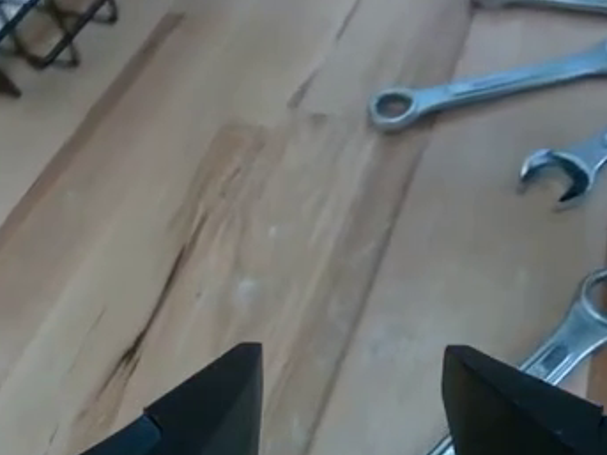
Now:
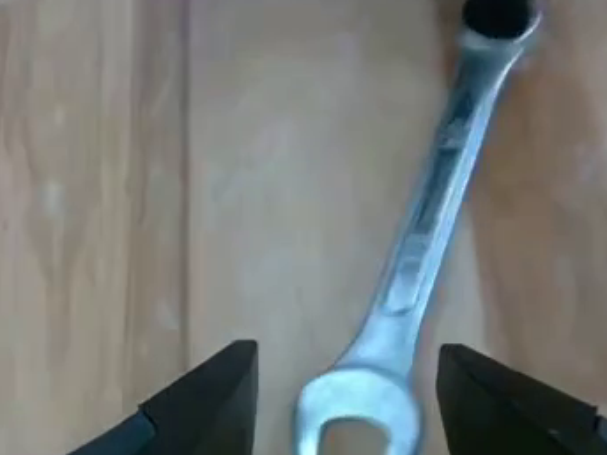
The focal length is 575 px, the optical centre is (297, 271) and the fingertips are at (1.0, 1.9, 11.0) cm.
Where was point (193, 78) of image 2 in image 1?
[390, 250]
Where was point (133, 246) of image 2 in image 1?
[292, 359]
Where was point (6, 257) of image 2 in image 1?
[189, 320]
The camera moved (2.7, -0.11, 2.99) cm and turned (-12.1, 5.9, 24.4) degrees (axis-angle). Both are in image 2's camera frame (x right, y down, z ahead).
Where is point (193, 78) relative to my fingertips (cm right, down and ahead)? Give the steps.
In image 1: (390, 250)
Lens distortion: small
Corrected for the turn = (390, 250) rotated by (12.1, -5.9, -24.4) degrees = (290, 105)
Disparity in x = 290 − 193 = 97 px
Pixels from centre = 290 − 297 = -7 px
Depth = (focal length × move right − pixels from centre × move ahead) / disparity = (575 × 2.7 − (-7) × 2.99) / 97 = (1552.5 − (-20.93)) / 97 = 1573.43 / 97 = 16.2 cm
Right of the camera = (x − centre x) × depth / focal length = (193 − 297) × 16.2 / 575 = -2.9 cm
Down from the camera = (y − centre y) × depth / focal length = (78 − 271) × 16.2 / 575 = -5.4 cm
Offset = (right, down, depth) − fingertips = (-2.9, -5.4, 16.2) − (1.0, 1.9, 11.0) = (-3.9, -7.3, 5.2) cm
Is that point where the fingertips would close? no
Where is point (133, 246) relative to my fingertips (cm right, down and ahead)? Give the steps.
In image 1: (292, 359)
Lens distortion: small
Corrected for the turn = (292, 359) rotated by (12.1, -5.9, -24.4) degrees = (246, 247)
Disparity in x = 246 − 133 = 113 px
Pixels from centre = 246 − 297 = -51 px
Depth = (focal length × move right − pixels from centre × move ahead) / disparity = (575 × 2.7 − (-51) × 2.99) / 113 = (1552.5 − (-152.49)) / 113 = 1704.99 / 113 = 15.1 cm
Right of the camera = (x − centre x) × depth / focal length = (133 − 297) × 15.1 / 575 = -4.3 cm
Down from the camera = (y − centre y) × depth / focal length = (246 − 271) × 15.1 / 575 = -0.7 cm
Offset = (right, down, depth) − fingertips = (-4.3, -0.7, 15.1) − (1.0, 1.9, 11.0) = (-5.3, -2.6, 4.1) cm
Is that point where the fingertips would close? no
